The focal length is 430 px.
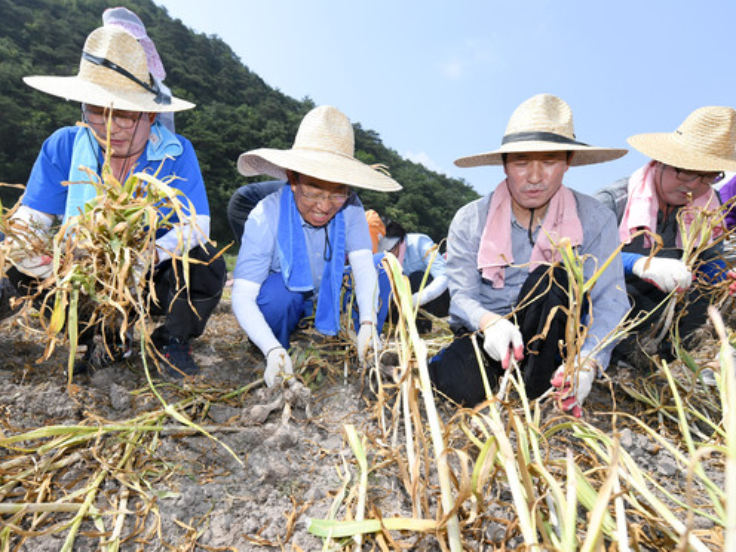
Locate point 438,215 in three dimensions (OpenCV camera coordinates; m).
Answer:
(3.42, -2.95, 21.03)

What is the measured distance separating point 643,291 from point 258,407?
1.76m

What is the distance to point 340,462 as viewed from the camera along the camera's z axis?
1.11 m

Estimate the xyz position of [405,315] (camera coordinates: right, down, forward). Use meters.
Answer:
(0.08, 0.08, 0.90)

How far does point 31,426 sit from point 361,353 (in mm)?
1007

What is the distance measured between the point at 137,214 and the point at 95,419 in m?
0.60

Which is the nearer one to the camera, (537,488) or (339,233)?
(537,488)

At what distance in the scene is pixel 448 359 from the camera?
170cm

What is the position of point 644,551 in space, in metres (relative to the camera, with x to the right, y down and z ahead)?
(0.53, 0.53, 0.85)

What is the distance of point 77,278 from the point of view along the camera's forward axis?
98cm

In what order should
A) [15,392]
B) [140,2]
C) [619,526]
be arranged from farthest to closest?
[140,2]
[15,392]
[619,526]

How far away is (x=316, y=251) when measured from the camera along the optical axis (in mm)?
1895

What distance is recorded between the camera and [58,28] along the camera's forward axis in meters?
20.5

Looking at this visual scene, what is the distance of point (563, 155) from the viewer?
1556 mm

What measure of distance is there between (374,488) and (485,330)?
0.63m

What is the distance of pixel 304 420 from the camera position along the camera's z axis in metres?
1.31

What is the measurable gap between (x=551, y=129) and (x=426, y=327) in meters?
1.70

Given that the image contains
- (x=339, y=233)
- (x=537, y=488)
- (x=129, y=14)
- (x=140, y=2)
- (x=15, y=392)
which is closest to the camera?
(x=537, y=488)

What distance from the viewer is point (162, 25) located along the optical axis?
27.8 meters

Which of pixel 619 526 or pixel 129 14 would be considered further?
pixel 129 14

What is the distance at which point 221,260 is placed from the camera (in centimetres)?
188

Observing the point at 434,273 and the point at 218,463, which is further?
the point at 434,273

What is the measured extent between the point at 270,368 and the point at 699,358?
252cm
